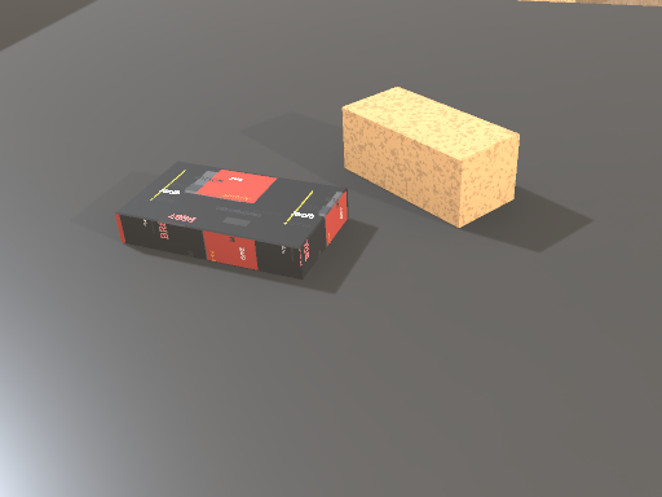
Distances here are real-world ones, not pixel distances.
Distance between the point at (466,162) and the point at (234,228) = 12.8 cm
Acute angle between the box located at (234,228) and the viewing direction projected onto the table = 66°
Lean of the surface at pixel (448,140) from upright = 90°
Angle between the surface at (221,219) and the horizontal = 0°
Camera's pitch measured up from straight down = 56°
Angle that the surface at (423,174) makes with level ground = 90°
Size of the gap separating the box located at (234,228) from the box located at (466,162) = 3.7 cm
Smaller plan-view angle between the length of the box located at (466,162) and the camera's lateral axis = 51°
